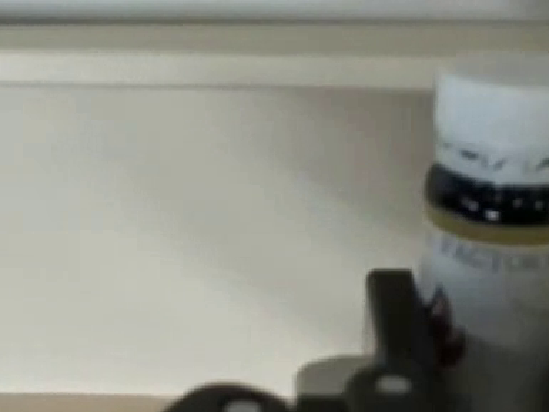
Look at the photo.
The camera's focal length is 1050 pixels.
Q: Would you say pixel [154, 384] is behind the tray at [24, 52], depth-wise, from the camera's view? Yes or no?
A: yes
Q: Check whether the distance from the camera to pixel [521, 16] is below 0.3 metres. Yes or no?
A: yes
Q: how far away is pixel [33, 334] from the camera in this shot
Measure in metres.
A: About 0.231 metres from the camera.
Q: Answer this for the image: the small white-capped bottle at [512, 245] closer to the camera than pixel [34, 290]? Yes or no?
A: yes
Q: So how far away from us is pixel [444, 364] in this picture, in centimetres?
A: About 15.6 centimetres.
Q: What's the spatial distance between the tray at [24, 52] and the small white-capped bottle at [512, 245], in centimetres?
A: roughly 8.7 centimetres
